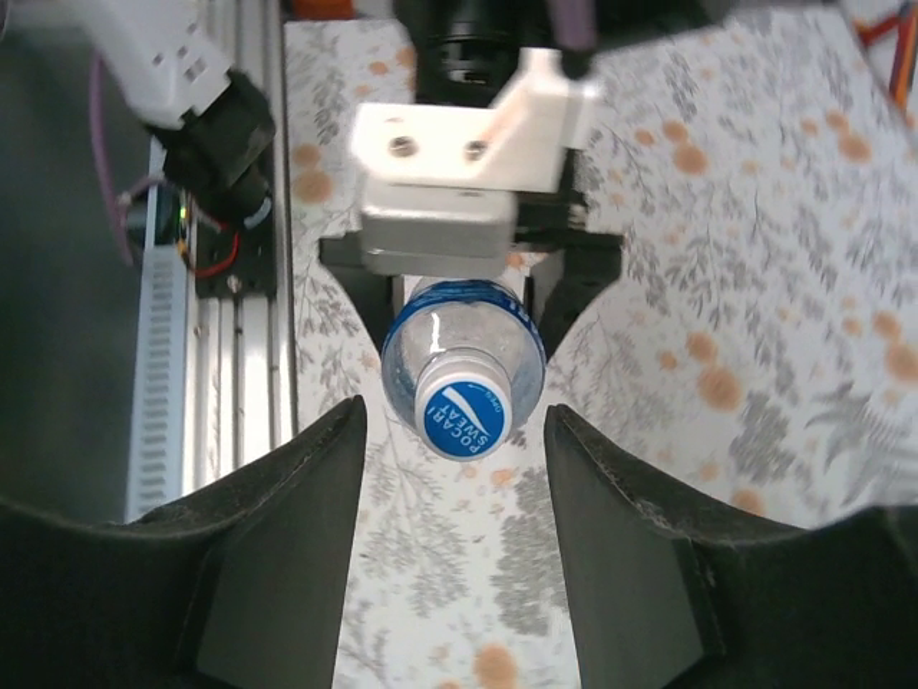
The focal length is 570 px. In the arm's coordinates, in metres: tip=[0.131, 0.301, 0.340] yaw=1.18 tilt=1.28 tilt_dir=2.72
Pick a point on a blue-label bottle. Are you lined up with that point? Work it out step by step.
Blue-label bottle: at (464, 359)
Spot straight below the gripper: (449, 433)
Error right in the picture ≈ 0.004 m
Error up in the picture ≈ 0.024 m
Picture right, in the arm's axes = (cos(yaw), sin(yaw)) = (cos(1.18), sin(1.18)) = (0.381, 0.925)
Picture up, in the arm's axes = (-sin(yaw), cos(yaw)) = (-0.925, 0.381)
Move = error right * picture right + error up * picture up = 0.004 * (0.381, 0.925) + 0.024 * (-0.925, 0.381) = (-0.021, 0.013) m
New position = tip + move = (0.131, 0.301) + (-0.021, 0.013) = (0.110, 0.314) m
Distance to move = sqrt((-0.021)^2 + 0.013^2) = 0.025 m
Lined up (within 0.02 m)? 0.025 >= 0.02, so no
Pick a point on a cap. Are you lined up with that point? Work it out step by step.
Cap: at (464, 408)
Spot straight below the gripper: (449, 433)
Error right in the picture ≈ 0.004 m
Error up in the picture ≈ 0.007 m
Picture right, in the arm's axes = (cos(yaw), sin(yaw)) = (cos(1.18), sin(1.18)) = (0.381, 0.925)
Picture up, in the arm's axes = (-sin(yaw), cos(yaw)) = (-0.925, 0.381)
Move = error right * picture right + error up * picture up = 0.004 * (0.381, 0.925) + 0.007 * (-0.925, 0.381) = (-0.005, 0.006) m
New position = tip + move = (0.131, 0.301) + (-0.005, 0.006) = (0.126, 0.307) m
Distance to move = sqrt((-0.005)^2 + 0.006^2) = 0.008 m
Lined up (within 0.02 m)? 0.008 < 0.02, so yes
